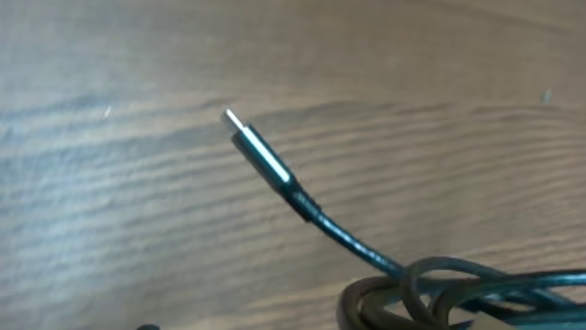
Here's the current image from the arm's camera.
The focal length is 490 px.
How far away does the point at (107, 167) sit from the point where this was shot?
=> roughly 24.5 centimeters
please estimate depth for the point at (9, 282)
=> roughly 21.4 centimeters
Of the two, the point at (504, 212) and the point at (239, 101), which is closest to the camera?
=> the point at (239, 101)
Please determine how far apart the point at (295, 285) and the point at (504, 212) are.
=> roughly 22.0 centimeters
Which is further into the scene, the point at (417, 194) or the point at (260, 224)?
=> the point at (417, 194)
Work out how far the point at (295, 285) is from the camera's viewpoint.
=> roughly 29.3 centimeters
